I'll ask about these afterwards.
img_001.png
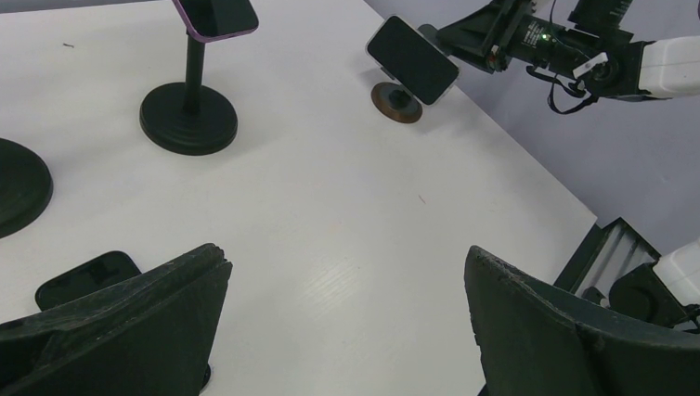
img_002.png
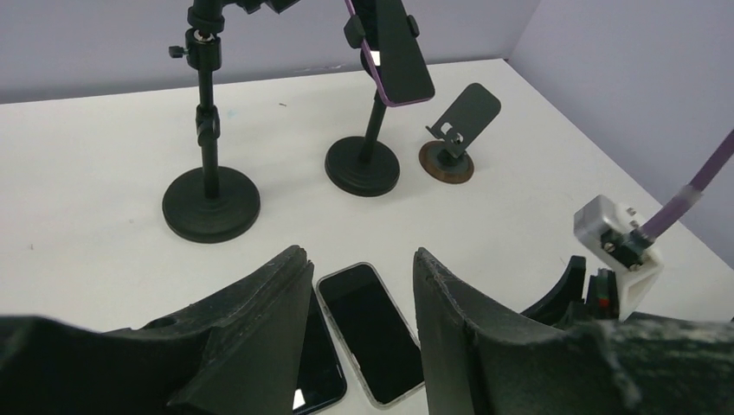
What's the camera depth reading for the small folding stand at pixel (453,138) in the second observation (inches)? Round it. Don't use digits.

twenty-two inches

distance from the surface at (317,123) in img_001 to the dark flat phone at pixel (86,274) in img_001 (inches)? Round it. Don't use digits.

fourteen inches

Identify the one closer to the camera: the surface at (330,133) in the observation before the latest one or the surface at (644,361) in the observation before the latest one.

the surface at (644,361) in the observation before the latest one

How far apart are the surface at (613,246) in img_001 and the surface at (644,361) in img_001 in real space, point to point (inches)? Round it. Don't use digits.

twenty-nine inches

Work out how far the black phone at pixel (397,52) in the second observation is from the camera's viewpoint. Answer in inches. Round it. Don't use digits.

sixteen inches

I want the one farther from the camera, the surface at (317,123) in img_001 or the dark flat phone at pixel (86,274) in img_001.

the surface at (317,123) in img_001

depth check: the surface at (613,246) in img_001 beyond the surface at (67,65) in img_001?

yes

